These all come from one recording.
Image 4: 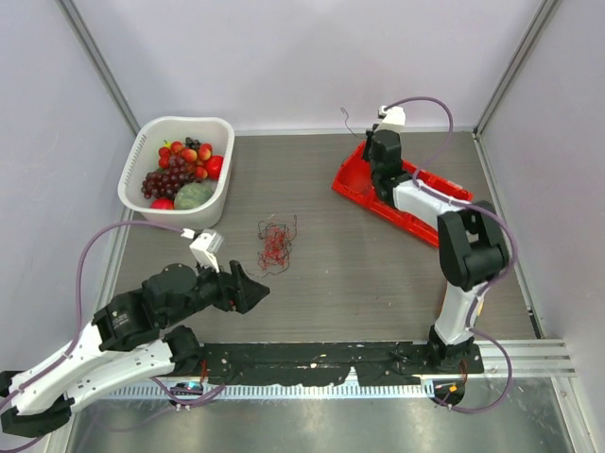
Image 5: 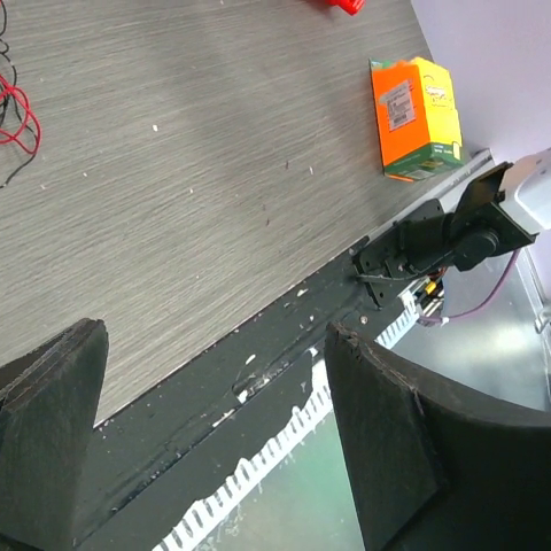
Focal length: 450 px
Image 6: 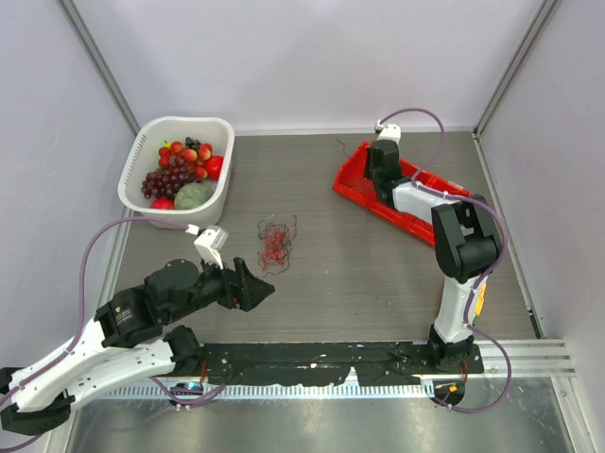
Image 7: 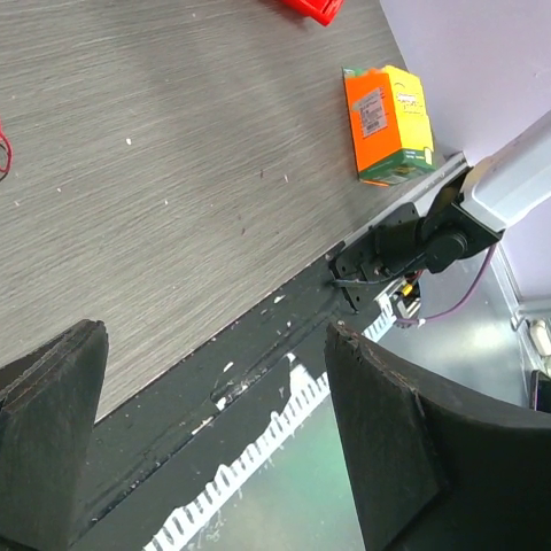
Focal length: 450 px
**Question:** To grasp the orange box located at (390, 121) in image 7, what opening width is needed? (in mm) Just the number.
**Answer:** 96

